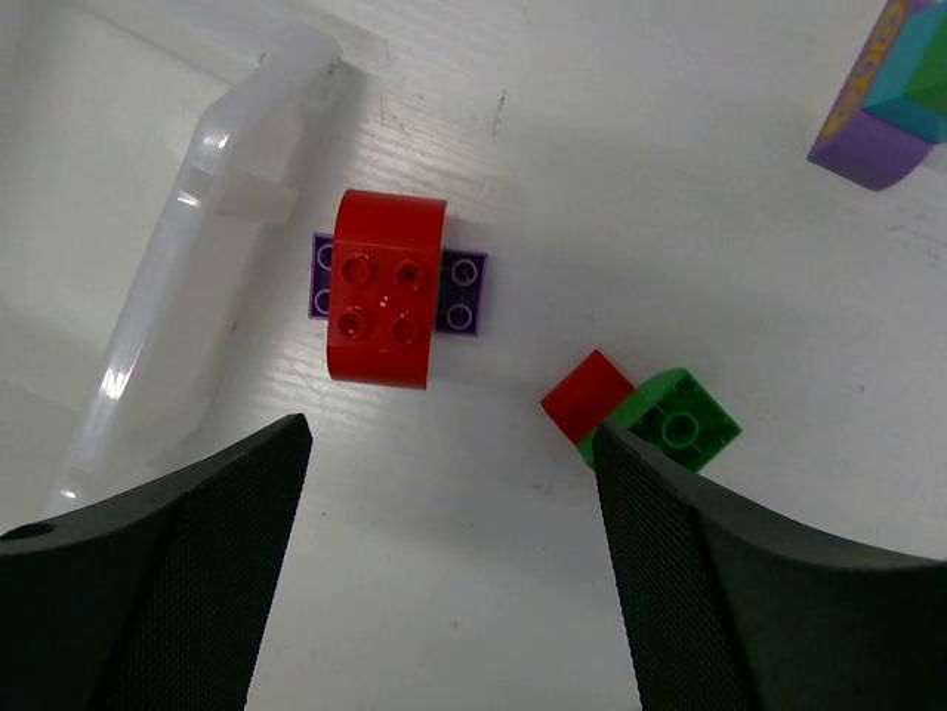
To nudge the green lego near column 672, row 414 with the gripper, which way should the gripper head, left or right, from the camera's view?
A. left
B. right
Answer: B
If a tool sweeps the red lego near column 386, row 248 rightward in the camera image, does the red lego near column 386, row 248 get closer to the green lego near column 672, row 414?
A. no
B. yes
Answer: B
